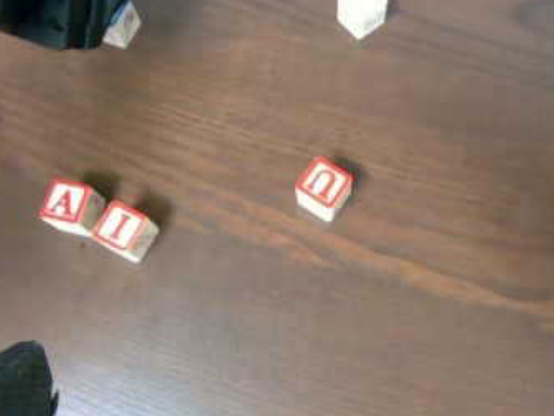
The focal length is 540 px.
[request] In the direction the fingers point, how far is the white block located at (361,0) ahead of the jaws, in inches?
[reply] 15.3 inches.
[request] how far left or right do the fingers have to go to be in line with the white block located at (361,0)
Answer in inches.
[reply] Right: 1.8 inches.
